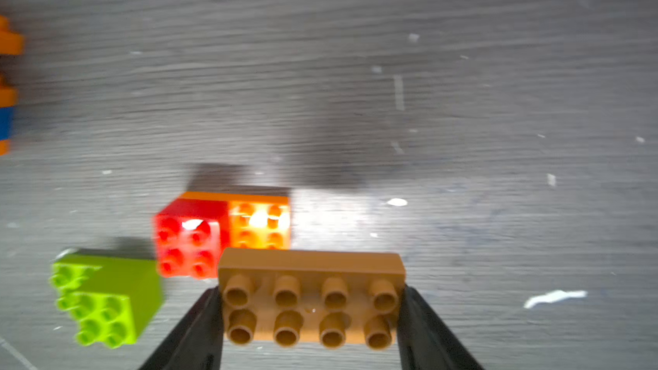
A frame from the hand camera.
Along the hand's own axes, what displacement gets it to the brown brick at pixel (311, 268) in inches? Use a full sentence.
In gripper coordinates, the offset from the fingertips to the brown brick at pixel (311, 268) is 0.1 inches to the left, 0.7 inches up and 0.1 inches back.
